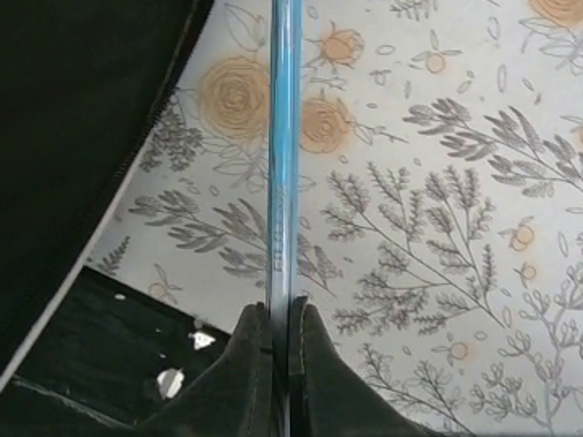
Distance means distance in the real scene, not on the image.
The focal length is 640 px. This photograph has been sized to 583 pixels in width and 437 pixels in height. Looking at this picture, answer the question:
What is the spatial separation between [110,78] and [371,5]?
135mm

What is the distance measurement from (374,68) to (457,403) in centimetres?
18.0

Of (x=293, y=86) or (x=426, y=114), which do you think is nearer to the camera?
(x=293, y=86)

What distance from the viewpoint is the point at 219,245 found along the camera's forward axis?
318 millimetres

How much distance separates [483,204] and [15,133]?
22.0 centimetres

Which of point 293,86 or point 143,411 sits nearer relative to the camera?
point 293,86

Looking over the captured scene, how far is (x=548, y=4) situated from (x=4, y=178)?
262mm

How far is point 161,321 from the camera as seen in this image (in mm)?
324

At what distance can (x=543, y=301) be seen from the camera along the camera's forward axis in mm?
333

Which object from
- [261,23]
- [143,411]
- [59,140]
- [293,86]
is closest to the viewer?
[293,86]

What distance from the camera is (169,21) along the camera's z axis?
9.93 inches

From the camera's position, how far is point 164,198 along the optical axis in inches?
12.35

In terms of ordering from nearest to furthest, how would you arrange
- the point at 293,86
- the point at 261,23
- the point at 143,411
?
the point at 293,86, the point at 261,23, the point at 143,411

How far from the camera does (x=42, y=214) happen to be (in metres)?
0.229

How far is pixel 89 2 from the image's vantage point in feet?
0.802

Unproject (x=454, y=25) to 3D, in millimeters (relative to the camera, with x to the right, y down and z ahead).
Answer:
(79, -94, 313)

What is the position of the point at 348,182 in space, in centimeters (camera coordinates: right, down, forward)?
(2.9, -1.8, 31.9)

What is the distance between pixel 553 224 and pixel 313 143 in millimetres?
131

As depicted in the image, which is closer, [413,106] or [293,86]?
[293,86]

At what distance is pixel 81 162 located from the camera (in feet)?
0.772

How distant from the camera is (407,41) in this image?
0.312 meters

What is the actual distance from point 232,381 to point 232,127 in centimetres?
22.8

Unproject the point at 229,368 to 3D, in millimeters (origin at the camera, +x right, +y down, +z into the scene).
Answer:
(-10, 24, 101)
